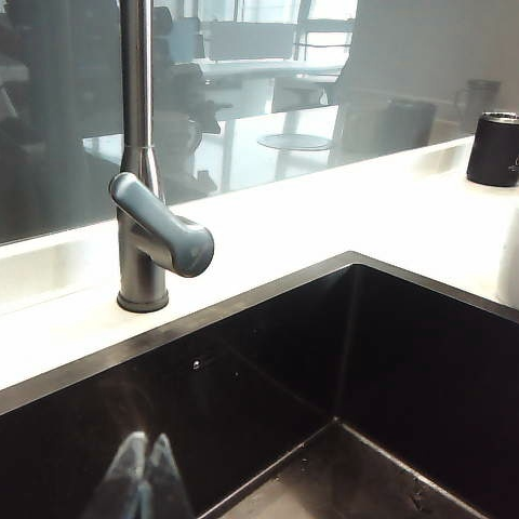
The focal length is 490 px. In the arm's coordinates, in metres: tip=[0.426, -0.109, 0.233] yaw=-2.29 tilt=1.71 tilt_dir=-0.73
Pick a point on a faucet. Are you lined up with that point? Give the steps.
Faucet: pixel (140, 216)
Spot straight below the gripper: below the picture
Gap right in the picture ≈ -0.032 m
Gap up in the picture ≈ 0.239 m
Picture right, in the arm's axes = (cos(yaw), sin(yaw)) = (cos(-2.29), sin(-2.29)) = (-0.659, -0.752)
Picture up, in the arm's axes = (-sin(yaw), cos(yaw)) = (0.752, -0.659)
Move = gap right * picture right + gap up * picture up = -0.032 * (-0.659, -0.752) + 0.239 * (0.752, -0.659) = (0.201, -0.133) m
New position = tip + move = (0.426, -0.109) + (0.201, -0.133) = (0.627, -0.242) m
Distance to move = sqrt(0.201^2 + (-0.133)^2) = 0.241 m
Lined up (within 0.02 m)? 0.241 >= 0.02, so no
